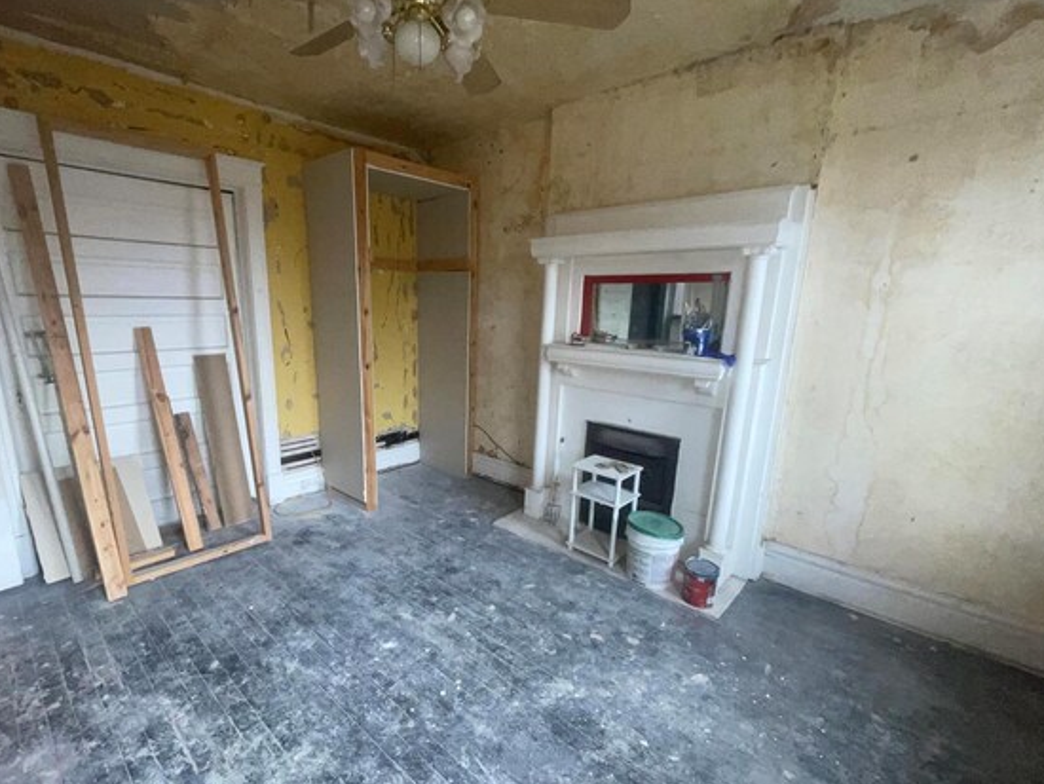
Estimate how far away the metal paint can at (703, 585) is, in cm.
233.0
